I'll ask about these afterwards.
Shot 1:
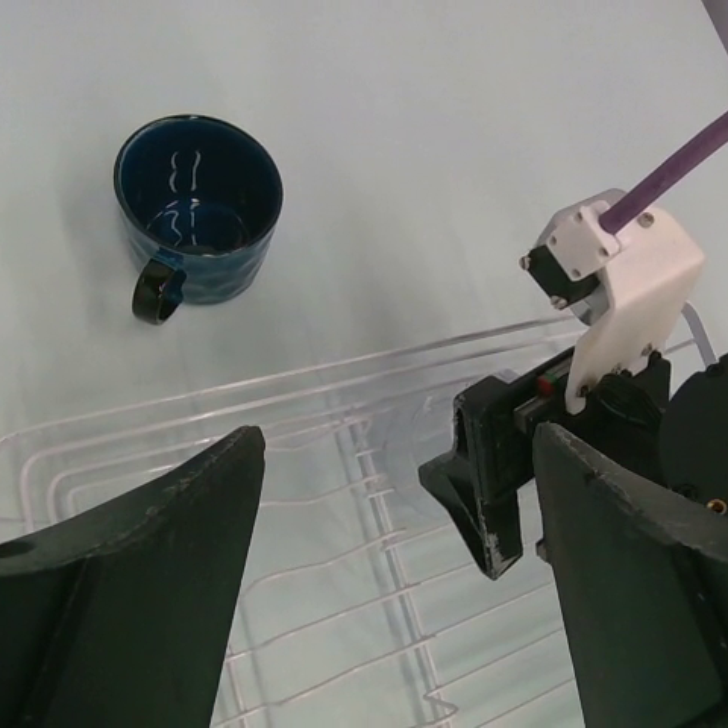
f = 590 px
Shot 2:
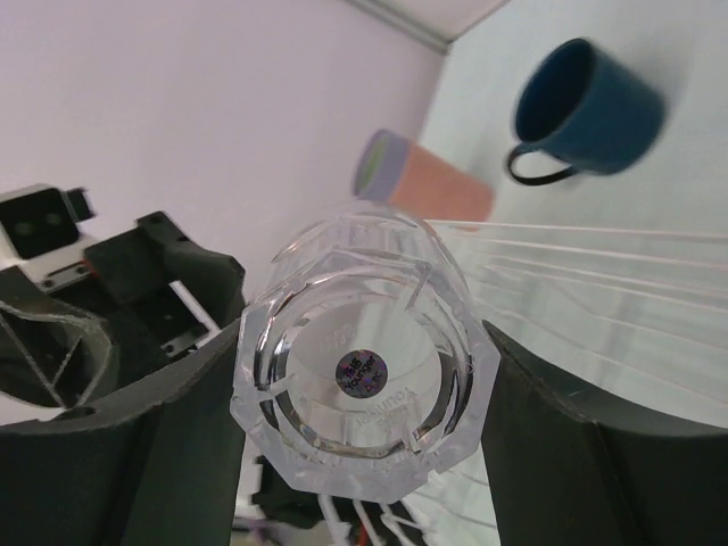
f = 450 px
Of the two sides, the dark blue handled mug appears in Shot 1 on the left.
